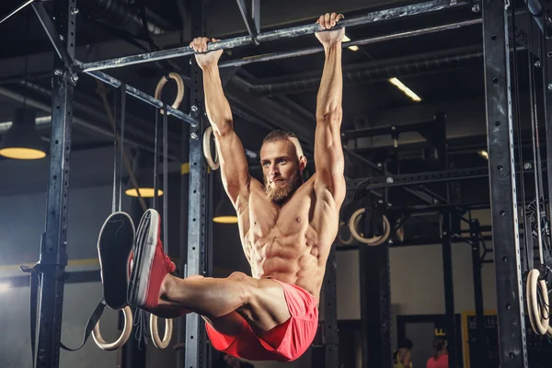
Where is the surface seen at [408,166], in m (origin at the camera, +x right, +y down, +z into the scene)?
(1.81, -0.24, 9.34)

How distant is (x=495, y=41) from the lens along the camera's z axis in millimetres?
2910

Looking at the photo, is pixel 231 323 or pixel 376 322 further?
pixel 376 322

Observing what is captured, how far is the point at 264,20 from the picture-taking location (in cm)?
620

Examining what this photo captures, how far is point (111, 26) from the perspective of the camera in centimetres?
604

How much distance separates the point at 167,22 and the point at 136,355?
14.0ft

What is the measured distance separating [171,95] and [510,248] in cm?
660

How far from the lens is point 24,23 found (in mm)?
7133

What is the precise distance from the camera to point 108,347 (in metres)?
3.65

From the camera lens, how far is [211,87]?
159 inches

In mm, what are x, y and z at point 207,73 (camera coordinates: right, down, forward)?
(-402, -651, 4016)

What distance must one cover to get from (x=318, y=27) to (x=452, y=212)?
5.36m

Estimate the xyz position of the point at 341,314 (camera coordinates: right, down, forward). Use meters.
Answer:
(1.28, 2.53, 13.29)

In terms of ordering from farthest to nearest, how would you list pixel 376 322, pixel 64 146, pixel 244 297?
pixel 376 322
pixel 64 146
pixel 244 297

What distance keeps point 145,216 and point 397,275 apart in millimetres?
10663

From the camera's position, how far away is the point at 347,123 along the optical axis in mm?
10070

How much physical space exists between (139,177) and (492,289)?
648 cm

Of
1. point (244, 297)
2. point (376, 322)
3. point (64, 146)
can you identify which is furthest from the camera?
point (376, 322)

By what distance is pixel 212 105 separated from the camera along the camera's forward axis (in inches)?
161

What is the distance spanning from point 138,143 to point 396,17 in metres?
7.53

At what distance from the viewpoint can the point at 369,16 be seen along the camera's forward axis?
3352 millimetres

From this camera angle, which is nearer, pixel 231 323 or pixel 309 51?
pixel 231 323
